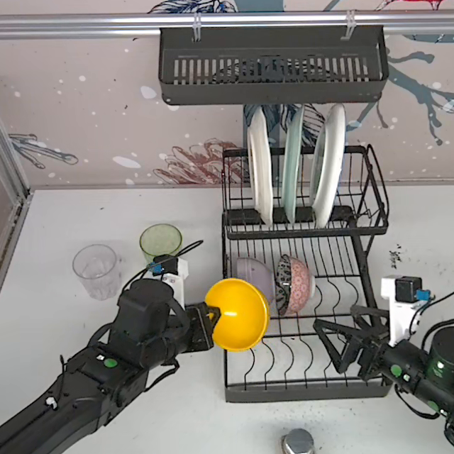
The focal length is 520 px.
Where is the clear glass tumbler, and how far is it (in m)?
(96, 265), 1.049 m
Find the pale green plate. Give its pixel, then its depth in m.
(293, 150), 0.777 m
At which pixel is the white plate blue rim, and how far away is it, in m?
(328, 171), 0.774 m
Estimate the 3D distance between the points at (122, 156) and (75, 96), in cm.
18.0
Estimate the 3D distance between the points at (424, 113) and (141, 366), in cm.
84.3
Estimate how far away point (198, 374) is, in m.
0.939
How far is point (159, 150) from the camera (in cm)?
120.8
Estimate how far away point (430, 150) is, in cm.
121.8
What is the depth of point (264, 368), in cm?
92.1
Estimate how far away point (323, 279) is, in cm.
104.0
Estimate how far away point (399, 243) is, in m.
1.121
